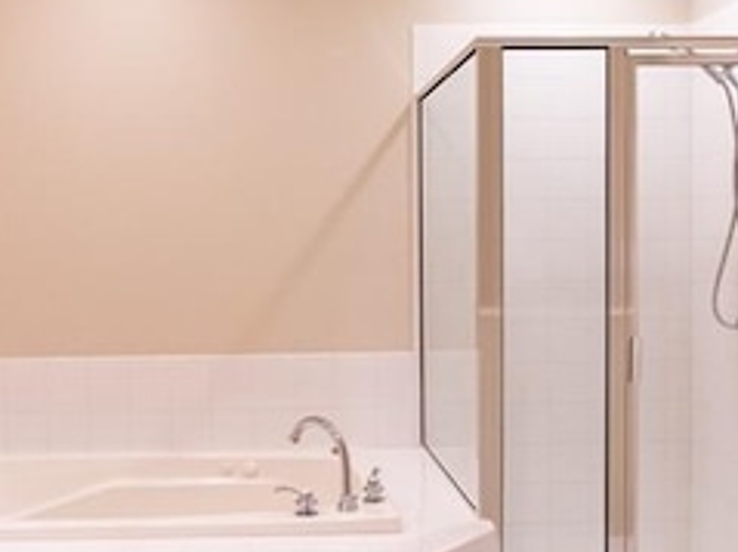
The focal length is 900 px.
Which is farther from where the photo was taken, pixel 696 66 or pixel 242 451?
pixel 242 451

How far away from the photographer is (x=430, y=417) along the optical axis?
3365mm

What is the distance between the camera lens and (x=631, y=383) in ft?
8.82

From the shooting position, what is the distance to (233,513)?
3193mm

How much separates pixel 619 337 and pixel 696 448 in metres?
0.72

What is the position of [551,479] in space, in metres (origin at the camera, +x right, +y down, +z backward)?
(0.53, 0.61, -2.80)

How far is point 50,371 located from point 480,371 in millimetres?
1638

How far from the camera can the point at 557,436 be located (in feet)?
9.14

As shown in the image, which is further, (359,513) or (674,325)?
(674,325)

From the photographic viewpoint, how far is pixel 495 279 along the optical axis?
269 centimetres

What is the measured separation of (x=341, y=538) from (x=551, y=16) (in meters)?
2.12

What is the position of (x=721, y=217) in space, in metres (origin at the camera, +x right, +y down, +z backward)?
(1.17, -0.20, -3.16)

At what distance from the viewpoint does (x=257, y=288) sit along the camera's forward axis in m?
3.39

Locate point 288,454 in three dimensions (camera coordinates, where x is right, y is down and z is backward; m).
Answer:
(-0.31, 0.65, -3.32)

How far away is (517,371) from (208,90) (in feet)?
5.05

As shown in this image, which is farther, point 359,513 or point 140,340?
point 140,340

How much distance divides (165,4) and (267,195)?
81 cm

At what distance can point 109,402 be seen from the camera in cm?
333

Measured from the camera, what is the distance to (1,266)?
3.27m

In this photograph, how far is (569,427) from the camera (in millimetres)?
2786

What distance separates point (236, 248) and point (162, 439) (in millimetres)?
769
